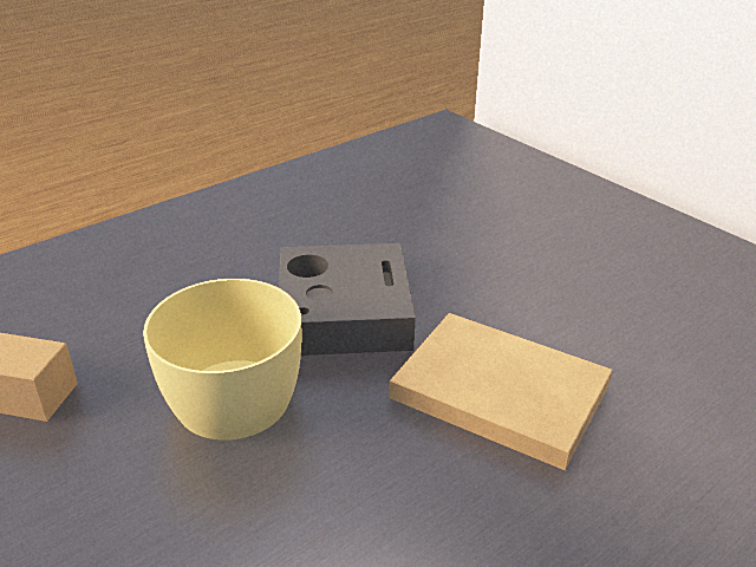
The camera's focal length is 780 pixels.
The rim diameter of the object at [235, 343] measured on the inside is 11.6cm.
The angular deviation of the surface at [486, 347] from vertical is 90 deg.
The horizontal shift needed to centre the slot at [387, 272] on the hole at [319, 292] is 7.1cm.
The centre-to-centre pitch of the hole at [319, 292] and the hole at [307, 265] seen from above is 4.7cm.
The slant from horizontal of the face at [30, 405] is 90 deg.
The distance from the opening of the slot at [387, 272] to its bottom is 1.4cm.
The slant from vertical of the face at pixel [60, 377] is 0 deg.
